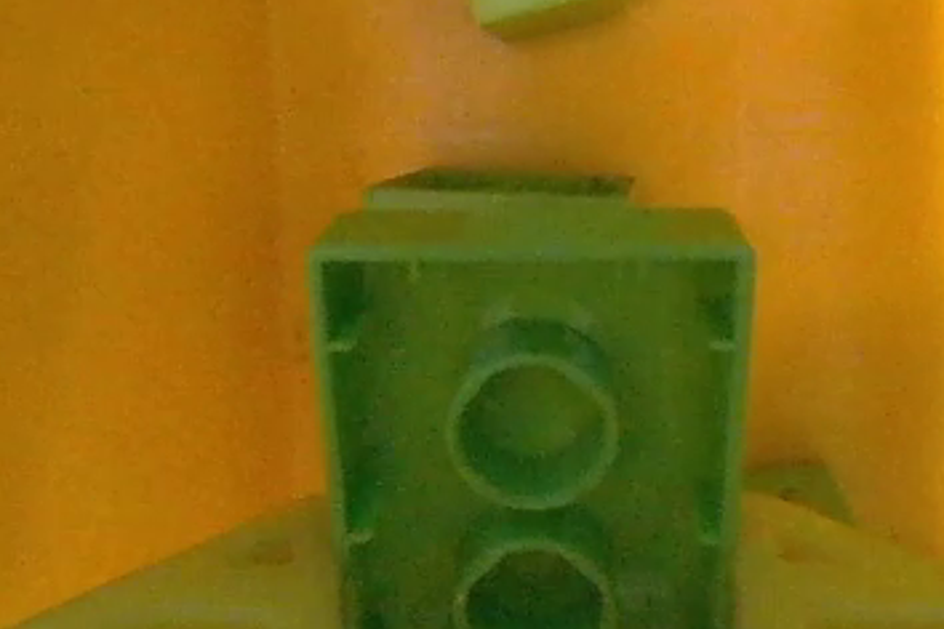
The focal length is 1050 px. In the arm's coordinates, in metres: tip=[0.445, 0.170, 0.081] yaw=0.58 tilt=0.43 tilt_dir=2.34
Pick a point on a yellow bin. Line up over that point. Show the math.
Yellow bin: pixel (73, 54)
Spot straight below the gripper: (542, 558)
Offset right in the image ≈ -0.045 m
Offset up in the image ≈ 0.046 m
Image right, in the arm's axes = (cos(yaw), sin(yaw)) = (cos(0.58), sin(0.58)) = (0.836, 0.548)
Image up, in the arm's axes = (-sin(yaw), cos(yaw)) = (-0.548, 0.836)
Move = offset right × image right + offset up × image up = -0.045 × (0.836, 0.548) + 0.046 × (-0.548, 0.836) = (-0.063, 0.014) m
Target = tip + move = (0.445, 0.170) + (-0.063, 0.014) = (0.382, 0.184) m
Distance to move = √((-0.063)² + 0.014²) = 0.065 m
Lined up to begin with (within 0.02 m)? 0.065 ≥ 0.02, so no
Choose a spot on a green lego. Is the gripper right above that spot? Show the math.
Green lego: pixel (529, 430)
Spot straight below the gripper: (542, 558)
Offset right in the image ≈ 0.000 m
Offset up in the image ≈ 0.017 m
Image right, in the arm's axes = (cos(yaw), sin(yaw)) = (cos(0.58), sin(0.58)) = (0.836, 0.548)
Image up, in the arm's axes = (-sin(yaw), cos(yaw)) = (-0.548, 0.836)
Move = offset right × image right + offset up × image up = 0.000 × (0.836, 0.548) + 0.017 × (-0.548, 0.836) = (-0.009, 0.014) m
Target = tip + move = (0.445, 0.170) + (-0.009, 0.014) = (0.436, 0.184) m
Distance to move = √((-0.009)² + 0.014²) = 0.017 m
Lined up (within 0.02 m)? 0.017 < 0.02, so yes
